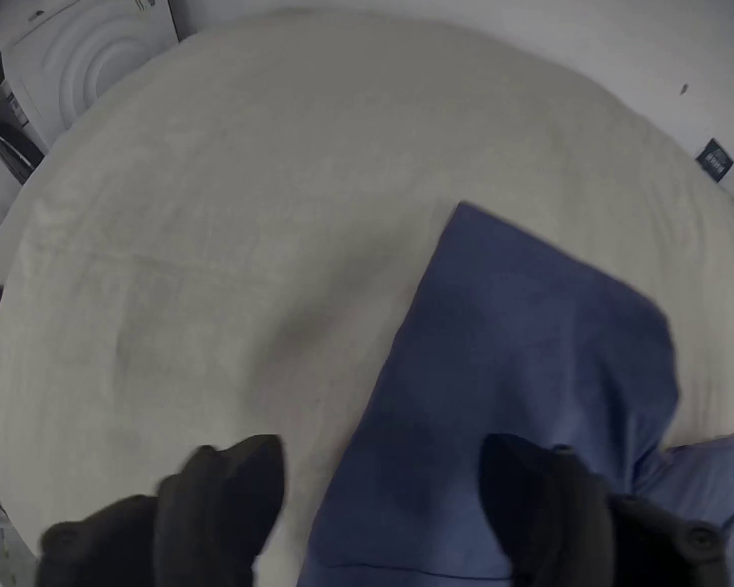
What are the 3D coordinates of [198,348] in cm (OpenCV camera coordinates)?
(-8.9, 2.7, 13.2)

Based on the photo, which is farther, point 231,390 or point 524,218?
point 524,218

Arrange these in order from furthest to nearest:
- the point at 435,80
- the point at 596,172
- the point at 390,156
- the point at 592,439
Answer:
the point at 435,80 → the point at 596,172 → the point at 390,156 → the point at 592,439

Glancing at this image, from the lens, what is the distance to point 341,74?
257mm

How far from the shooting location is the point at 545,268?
0.495ft

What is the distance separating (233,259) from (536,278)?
0.572ft

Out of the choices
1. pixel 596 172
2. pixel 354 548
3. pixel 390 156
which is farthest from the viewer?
pixel 596 172

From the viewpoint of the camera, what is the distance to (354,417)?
0.400 ft

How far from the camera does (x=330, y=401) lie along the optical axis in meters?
0.125

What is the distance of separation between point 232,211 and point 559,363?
0.704 ft

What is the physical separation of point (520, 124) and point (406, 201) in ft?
0.606

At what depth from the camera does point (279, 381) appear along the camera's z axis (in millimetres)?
127

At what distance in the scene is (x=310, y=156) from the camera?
19.1cm

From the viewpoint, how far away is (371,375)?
13.0 cm

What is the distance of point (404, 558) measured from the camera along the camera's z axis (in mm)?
90

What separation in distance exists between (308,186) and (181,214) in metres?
0.091

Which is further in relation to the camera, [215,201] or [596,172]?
[596,172]

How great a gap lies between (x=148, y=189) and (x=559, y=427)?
324mm

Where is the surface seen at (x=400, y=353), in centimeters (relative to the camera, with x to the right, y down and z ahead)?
(1.6, 2.8, 13.2)

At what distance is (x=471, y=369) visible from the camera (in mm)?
127

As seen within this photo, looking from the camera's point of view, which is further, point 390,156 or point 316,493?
point 390,156

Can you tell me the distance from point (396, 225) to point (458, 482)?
0.141m

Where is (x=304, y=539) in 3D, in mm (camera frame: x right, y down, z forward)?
(-31, 112, 97)
